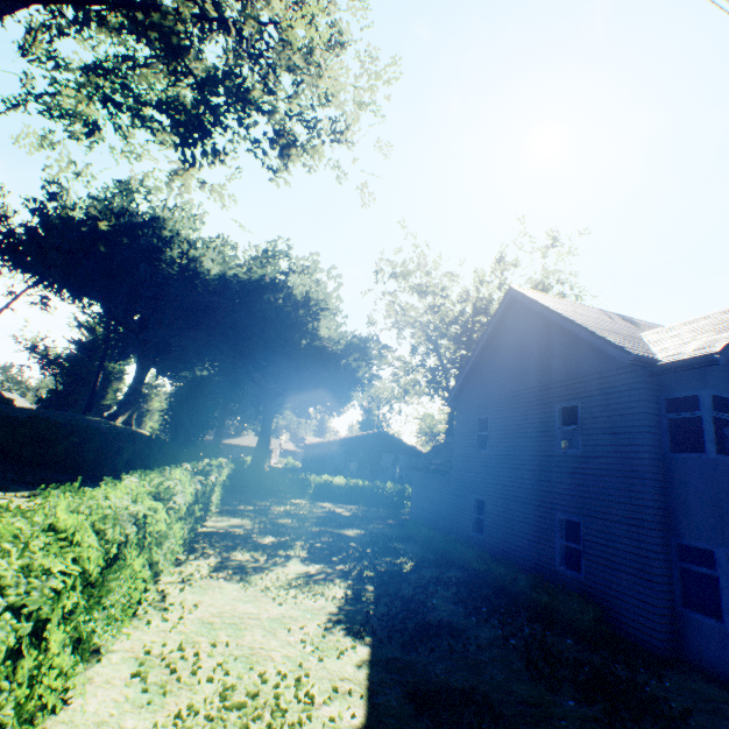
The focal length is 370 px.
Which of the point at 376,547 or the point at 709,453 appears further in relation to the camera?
the point at 376,547

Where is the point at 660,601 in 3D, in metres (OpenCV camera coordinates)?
(6.86, 5.49, 8.67)

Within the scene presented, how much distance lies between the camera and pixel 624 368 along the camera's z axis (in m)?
10.5

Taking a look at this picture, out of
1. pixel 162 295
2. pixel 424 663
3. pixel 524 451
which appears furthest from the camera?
pixel 162 295

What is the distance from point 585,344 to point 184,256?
3895 cm

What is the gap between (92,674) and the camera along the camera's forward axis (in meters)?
5.24

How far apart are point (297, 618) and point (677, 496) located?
938 cm

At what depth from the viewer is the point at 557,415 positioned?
12672mm

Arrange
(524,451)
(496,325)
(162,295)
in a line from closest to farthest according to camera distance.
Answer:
(524,451) < (496,325) < (162,295)

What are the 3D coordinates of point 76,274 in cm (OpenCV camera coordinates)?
(-3169, -990, 4085)

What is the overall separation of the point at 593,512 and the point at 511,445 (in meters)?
4.22

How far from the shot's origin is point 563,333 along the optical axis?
13.1m

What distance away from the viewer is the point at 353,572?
38.3ft

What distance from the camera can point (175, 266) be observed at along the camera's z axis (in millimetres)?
40452

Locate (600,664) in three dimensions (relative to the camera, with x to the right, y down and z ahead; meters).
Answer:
(4.75, 6.05, 7.56)

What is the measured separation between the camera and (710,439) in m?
8.67

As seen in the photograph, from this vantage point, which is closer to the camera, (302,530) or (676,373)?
(676,373)

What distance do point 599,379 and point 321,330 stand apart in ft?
108

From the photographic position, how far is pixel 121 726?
14.5ft

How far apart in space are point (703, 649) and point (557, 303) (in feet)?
35.9

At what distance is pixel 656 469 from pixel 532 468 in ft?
13.9

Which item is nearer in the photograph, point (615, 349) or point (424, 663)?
point (424, 663)

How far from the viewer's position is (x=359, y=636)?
7.37 meters
